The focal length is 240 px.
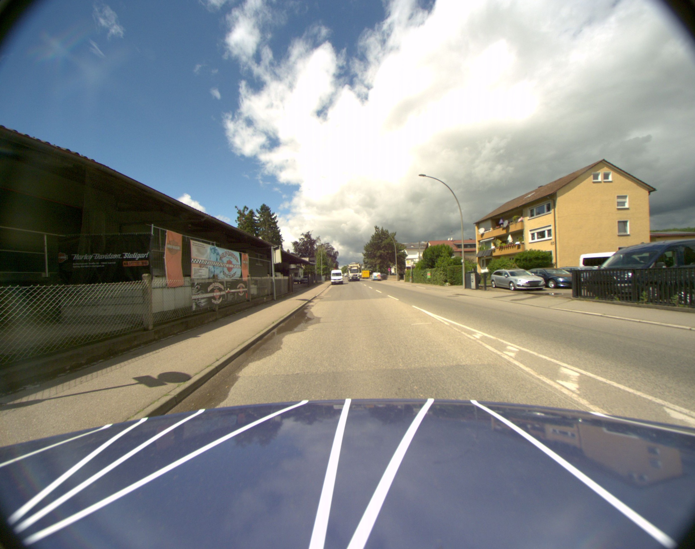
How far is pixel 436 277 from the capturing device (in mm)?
27218

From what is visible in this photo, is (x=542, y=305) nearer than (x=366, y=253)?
Yes

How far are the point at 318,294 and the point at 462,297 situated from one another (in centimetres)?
1174

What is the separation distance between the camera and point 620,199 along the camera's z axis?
25.4 metres

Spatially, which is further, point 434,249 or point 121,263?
point 434,249

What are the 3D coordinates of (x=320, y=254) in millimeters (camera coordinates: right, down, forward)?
(-7496, -6001, 64532)

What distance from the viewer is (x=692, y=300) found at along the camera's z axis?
746cm

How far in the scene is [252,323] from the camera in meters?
8.46

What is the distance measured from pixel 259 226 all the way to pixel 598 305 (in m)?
69.0

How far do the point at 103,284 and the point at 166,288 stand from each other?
55.6 inches

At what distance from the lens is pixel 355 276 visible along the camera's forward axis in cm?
5354

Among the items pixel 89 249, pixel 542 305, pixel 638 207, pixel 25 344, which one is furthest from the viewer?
pixel 638 207

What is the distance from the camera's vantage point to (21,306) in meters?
7.40

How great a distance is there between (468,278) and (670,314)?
12447 mm

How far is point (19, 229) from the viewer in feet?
24.6

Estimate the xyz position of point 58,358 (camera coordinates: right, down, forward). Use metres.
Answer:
(-5.32, 1.49, 4.47)

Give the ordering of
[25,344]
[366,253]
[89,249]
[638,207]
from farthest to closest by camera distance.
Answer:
1. [366,253]
2. [638,207]
3. [89,249]
4. [25,344]

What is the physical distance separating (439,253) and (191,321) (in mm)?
25559

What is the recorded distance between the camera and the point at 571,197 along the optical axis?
25.1 meters

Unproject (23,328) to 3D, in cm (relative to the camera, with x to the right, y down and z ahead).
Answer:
(-935, 147, 703)

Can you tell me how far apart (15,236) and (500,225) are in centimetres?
4199

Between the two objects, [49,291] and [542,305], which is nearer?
[49,291]

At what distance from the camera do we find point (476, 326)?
7.30 m
